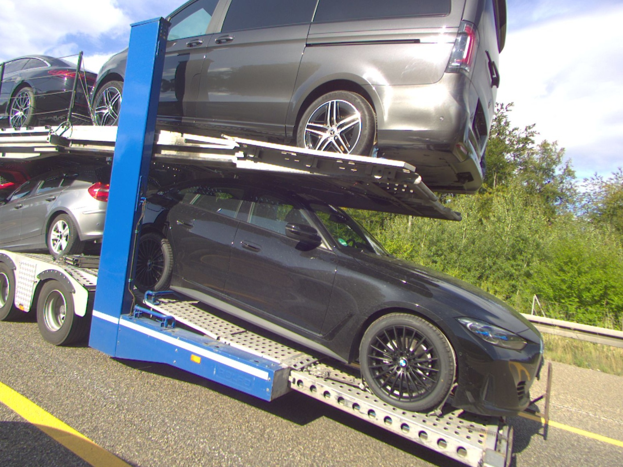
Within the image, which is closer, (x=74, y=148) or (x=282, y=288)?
(x=282, y=288)

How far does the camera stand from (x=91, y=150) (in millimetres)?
4473

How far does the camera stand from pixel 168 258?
12.9 ft

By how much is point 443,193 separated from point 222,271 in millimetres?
2013

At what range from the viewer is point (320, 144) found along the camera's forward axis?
3400mm

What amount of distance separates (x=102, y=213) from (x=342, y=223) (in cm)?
330

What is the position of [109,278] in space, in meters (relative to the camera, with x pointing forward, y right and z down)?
(4.35, -2.34, 0.50)

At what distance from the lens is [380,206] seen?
502 centimetres

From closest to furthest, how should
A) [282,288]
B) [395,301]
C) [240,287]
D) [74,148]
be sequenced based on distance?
[395,301] → [282,288] → [240,287] → [74,148]

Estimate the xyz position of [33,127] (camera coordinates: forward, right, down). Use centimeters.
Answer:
(537, -398, -147)

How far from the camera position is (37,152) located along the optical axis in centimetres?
514

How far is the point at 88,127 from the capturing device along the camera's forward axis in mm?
4541

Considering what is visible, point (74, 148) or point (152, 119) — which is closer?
point (152, 119)

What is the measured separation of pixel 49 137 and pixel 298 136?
3378 mm

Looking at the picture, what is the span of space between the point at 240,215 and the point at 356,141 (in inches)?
54.7

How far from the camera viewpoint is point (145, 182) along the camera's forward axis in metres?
3.74

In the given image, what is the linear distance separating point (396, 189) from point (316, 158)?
797mm

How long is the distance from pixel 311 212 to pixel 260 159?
0.62m

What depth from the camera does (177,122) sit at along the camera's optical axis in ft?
13.3

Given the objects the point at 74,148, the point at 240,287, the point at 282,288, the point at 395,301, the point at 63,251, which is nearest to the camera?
the point at 395,301

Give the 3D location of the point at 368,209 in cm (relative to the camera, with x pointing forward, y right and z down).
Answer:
(511, 74, -31)

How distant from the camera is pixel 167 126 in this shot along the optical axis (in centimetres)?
368

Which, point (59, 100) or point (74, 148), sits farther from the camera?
point (59, 100)
